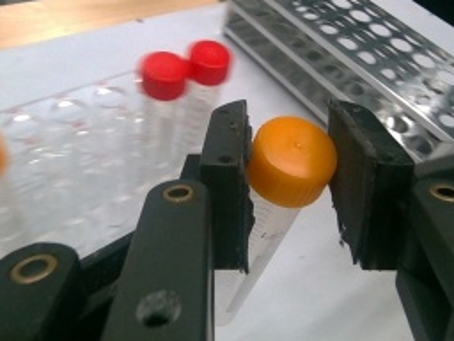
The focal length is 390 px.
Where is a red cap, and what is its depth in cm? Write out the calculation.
Location: (210, 52)
Opposite edges: (210, 41), (210, 84)
Span in the image = 84 - 41 = 43 px
Actual span ≈ 2.0 cm
Distance from the camera = focal length × actual span / span in the image = 390 × 2.0 / 43 = 18.1 cm
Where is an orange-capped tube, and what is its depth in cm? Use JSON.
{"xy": [293, 155], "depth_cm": 9.9}
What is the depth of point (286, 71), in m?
0.358
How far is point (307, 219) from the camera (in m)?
0.276
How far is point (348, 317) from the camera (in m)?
0.233
